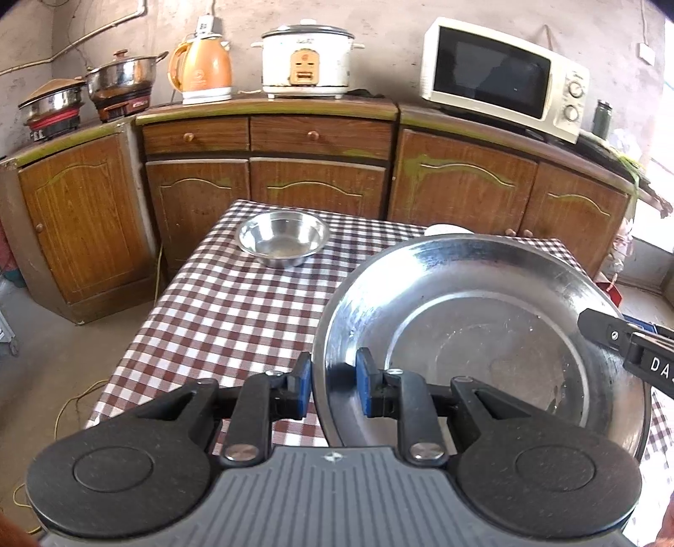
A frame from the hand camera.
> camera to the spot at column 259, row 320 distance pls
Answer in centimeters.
It's roughly 45.2 cm from the lens.
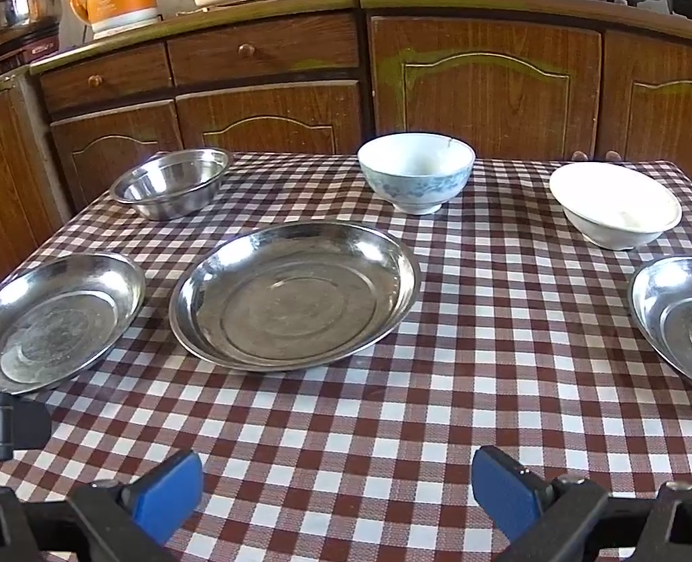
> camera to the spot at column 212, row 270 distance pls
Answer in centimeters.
It's roughly 46.9 cm from the lens.
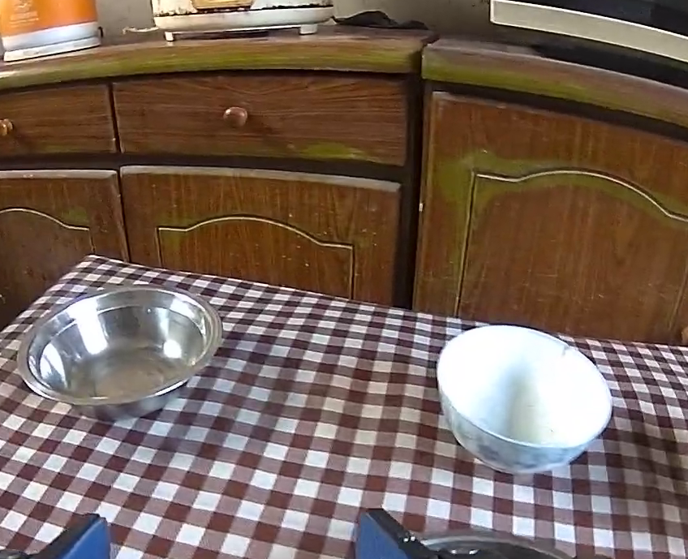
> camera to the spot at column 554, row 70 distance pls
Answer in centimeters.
It's roughly 58.3 cm from the lens.
